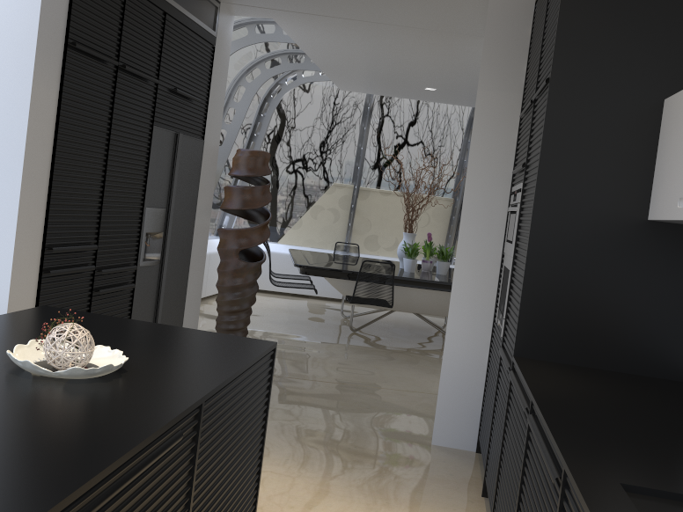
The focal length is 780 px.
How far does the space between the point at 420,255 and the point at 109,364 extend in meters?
10.1

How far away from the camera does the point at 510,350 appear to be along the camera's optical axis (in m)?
3.80

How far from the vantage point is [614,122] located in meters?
3.40

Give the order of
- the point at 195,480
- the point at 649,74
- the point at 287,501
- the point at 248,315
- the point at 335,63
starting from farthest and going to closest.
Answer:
the point at 335,63, the point at 248,315, the point at 287,501, the point at 649,74, the point at 195,480

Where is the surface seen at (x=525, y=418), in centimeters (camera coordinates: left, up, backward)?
(-67, -59, -291)

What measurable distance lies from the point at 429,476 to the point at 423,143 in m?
7.76

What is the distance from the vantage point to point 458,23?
5.91 metres

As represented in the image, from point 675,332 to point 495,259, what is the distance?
5.19ft

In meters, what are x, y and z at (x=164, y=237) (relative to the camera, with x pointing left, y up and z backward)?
(1.28, 0.14, -5.56)

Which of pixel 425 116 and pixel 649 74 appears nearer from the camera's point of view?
pixel 649 74

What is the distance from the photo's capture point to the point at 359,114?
37.2 ft

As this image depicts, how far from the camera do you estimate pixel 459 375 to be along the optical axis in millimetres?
4950

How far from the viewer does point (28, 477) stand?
4.66 feet

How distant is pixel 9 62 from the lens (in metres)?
3.67

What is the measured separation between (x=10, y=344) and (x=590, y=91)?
2533 millimetres

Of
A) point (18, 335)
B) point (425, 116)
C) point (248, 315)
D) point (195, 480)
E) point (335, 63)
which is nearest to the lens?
point (195, 480)

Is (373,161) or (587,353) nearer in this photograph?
(587,353)

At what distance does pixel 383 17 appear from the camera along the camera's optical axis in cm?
597

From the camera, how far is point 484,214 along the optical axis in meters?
4.88

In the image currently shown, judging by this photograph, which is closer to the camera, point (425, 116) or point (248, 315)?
point (248, 315)

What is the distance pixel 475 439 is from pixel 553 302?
69.5 inches

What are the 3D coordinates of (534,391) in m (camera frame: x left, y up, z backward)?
(-0.67, -0.47, -2.79)

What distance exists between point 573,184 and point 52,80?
8.37 feet
